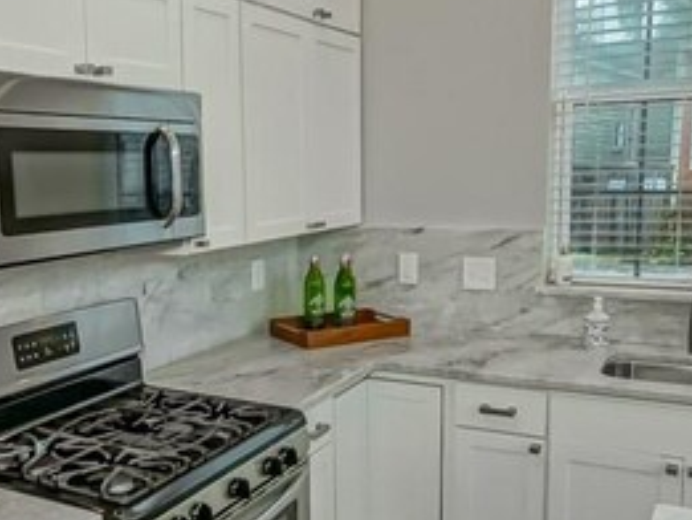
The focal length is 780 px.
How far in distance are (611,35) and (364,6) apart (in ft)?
3.27

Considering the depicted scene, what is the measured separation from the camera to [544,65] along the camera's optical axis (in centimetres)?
304

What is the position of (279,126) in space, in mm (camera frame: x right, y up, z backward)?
(-238, 470, -2761)

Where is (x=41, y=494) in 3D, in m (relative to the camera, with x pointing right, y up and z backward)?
(-0.62, -0.48, -1.57)

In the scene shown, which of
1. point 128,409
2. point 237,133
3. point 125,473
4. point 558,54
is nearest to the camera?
point 125,473

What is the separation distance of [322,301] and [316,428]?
33.0 inches

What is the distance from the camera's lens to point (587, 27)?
3.06m

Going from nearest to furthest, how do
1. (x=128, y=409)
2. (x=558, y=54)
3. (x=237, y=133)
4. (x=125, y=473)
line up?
1. (x=125, y=473)
2. (x=128, y=409)
3. (x=237, y=133)
4. (x=558, y=54)

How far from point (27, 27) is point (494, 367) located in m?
1.76

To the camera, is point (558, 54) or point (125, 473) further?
point (558, 54)

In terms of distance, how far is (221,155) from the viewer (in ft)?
8.03

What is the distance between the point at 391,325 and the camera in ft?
10.1

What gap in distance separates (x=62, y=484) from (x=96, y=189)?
0.71m

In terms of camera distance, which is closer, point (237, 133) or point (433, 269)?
point (237, 133)

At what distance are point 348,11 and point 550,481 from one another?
196 centimetres

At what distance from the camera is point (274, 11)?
8.86 feet

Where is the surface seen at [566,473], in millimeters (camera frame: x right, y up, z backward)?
(704, -689, -2540)

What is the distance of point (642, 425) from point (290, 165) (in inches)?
57.3

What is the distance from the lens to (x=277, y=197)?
2746mm

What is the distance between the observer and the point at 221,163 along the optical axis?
8.03 feet

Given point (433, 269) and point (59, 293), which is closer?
point (59, 293)

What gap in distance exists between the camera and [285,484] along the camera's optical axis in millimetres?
2008

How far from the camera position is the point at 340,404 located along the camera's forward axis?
255 cm
